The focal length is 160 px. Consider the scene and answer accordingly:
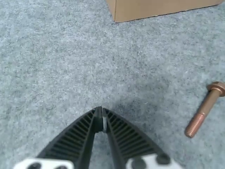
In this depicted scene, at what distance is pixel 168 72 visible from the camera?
0.667ft

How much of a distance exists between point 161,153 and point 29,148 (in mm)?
133

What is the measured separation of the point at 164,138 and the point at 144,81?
0.069 metres

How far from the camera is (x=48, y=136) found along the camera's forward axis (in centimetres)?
16.2

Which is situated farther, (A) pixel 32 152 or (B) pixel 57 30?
(B) pixel 57 30

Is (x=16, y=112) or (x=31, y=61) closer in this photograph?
(x=16, y=112)

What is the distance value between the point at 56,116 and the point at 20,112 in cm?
3.8

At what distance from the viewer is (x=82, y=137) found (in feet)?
0.318

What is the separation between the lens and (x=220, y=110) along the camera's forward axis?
0.185 m

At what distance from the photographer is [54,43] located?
0.212 meters

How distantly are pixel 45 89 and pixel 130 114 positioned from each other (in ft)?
0.331

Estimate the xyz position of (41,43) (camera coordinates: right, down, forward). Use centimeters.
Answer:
(-9.3, -5.4, 21.1)

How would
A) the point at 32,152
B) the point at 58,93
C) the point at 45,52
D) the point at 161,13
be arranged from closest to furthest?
the point at 32,152 → the point at 58,93 → the point at 45,52 → the point at 161,13

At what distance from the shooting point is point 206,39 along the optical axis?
0.231 meters

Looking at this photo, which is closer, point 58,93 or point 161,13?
point 58,93

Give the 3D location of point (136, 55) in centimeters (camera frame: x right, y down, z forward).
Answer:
(3.3, -3.8, 21.2)

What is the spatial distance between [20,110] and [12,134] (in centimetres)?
2.5

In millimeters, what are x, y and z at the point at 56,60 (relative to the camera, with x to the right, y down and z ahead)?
(-70, -30, 201)

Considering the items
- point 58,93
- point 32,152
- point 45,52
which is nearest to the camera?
point 32,152

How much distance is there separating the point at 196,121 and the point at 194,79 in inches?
2.26

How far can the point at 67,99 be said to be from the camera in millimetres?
180

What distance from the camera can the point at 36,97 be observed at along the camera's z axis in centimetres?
17.9

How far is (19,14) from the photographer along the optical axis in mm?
232
